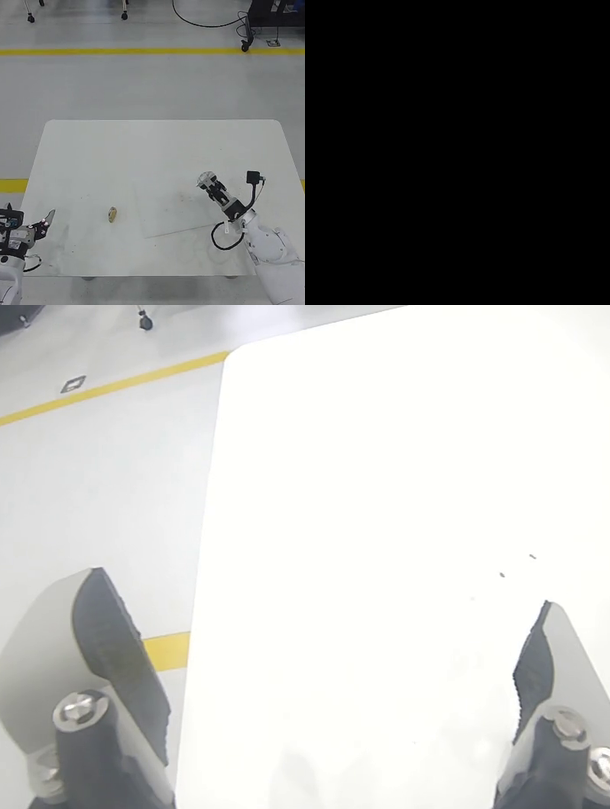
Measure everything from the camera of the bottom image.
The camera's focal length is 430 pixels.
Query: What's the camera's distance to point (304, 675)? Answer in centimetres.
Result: The depth is 25.2 centimetres.
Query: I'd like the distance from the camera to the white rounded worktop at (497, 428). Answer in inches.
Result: About 13.0 inches from the camera.
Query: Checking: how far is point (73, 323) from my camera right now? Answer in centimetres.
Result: Depth: 316.8 centimetres.
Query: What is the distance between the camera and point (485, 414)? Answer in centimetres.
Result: It's roughly 34.4 centimetres from the lens.
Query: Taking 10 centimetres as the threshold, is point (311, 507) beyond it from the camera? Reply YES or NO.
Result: YES
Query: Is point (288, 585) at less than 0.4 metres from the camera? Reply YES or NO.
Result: YES
